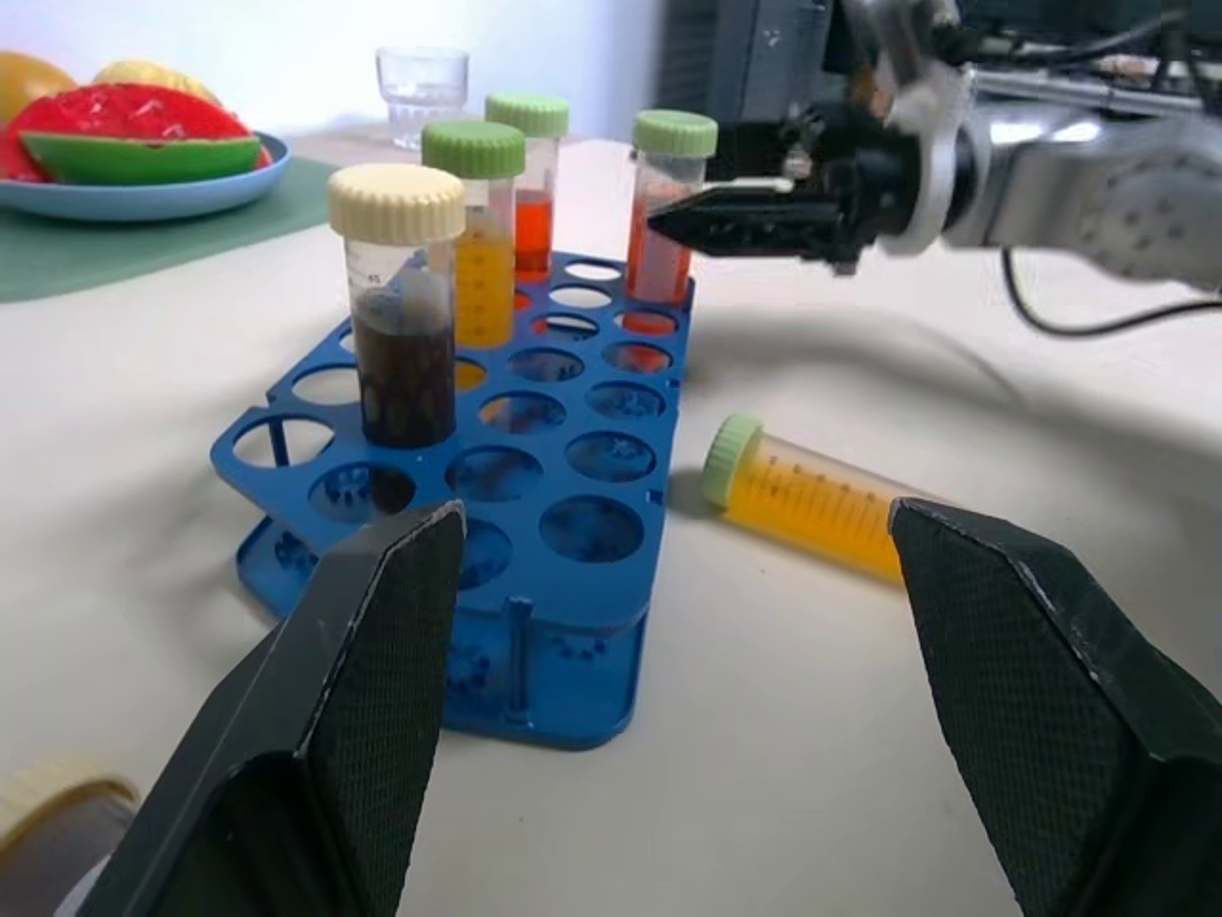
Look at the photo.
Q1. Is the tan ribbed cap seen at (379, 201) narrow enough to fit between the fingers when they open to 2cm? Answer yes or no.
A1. No

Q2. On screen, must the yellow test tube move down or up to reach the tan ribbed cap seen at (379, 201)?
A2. Up

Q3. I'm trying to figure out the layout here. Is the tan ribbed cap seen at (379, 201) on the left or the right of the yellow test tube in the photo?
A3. Left

